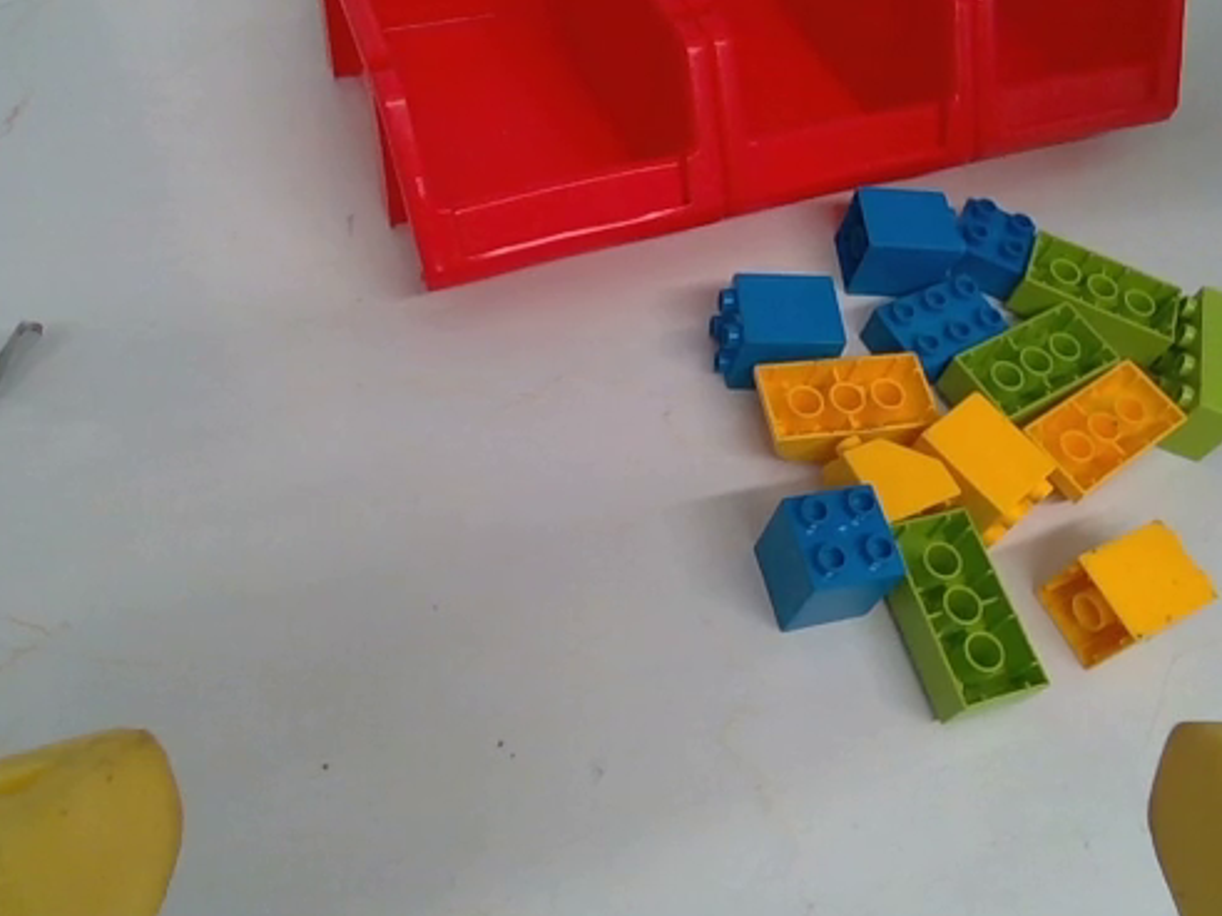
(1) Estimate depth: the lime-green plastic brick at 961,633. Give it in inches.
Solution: 12
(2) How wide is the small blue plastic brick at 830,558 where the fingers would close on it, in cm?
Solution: 4
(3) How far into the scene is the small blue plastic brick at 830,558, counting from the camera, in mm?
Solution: 298
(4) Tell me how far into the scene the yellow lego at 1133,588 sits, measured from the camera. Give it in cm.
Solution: 32
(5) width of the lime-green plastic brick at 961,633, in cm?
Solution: 4
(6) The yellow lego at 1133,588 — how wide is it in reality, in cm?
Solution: 3
